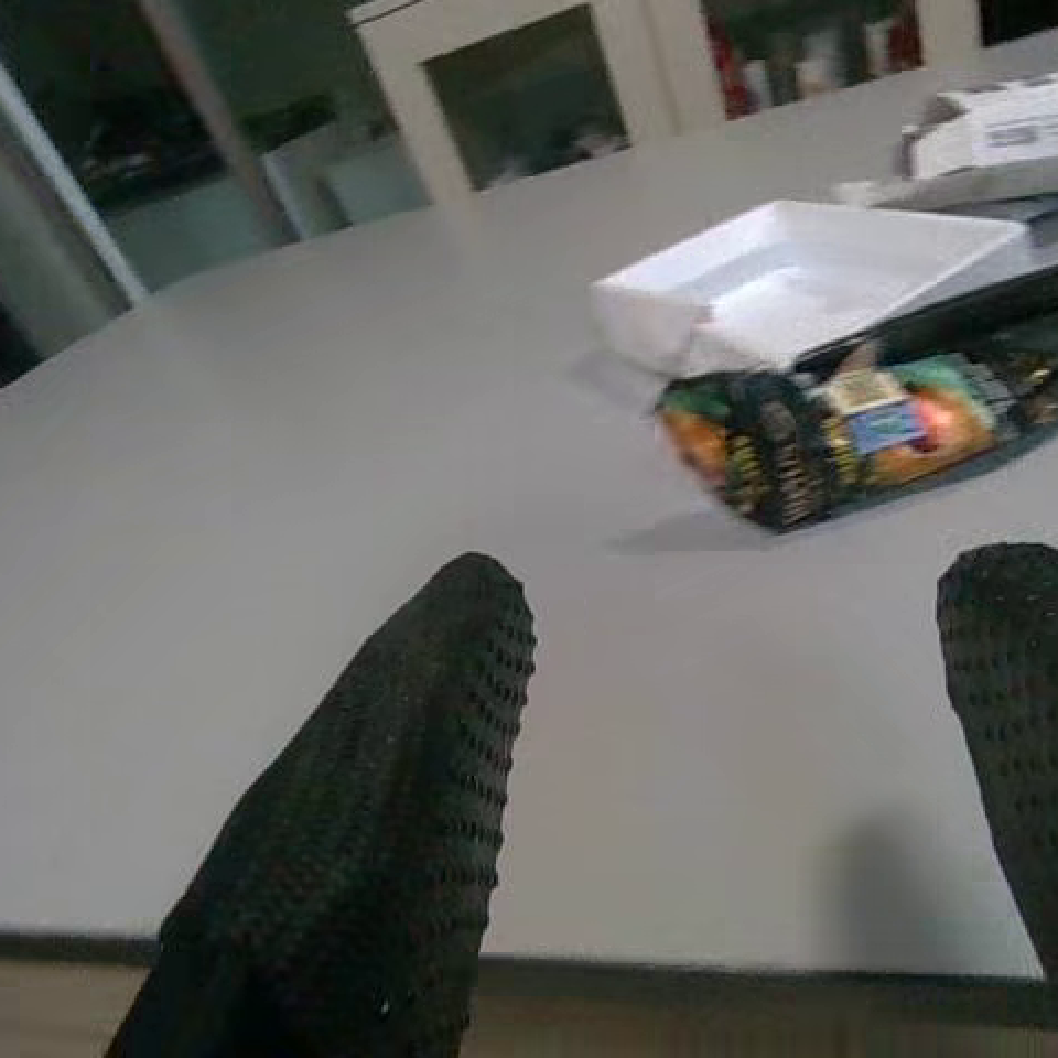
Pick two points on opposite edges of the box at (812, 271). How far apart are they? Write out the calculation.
Real size ≈ 13.8 cm
Edges: (615, 352), (948, 216)
Apparent size = √((948 - 615)² + (352 - 216)²) = 360 px
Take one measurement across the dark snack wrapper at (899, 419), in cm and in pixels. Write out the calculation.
Real size ≈ 4.6 cm
Edges: (872, 328), (920, 487)
Apparent size = √((920 - 872)² + (487 - 328)²) = 166 px
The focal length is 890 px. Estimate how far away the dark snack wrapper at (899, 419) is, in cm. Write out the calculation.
Depth = focal length · real size / apparent size = 890 · 4.6 / 166 = 24.7 cm
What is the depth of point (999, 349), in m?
0.246
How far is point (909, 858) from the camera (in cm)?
15.6
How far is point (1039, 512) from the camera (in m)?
0.220
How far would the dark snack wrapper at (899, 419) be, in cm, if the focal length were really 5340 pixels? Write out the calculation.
Depth = focal length · real size / apparent size = 5340 · 4.6 / 166 = 148.0 cm
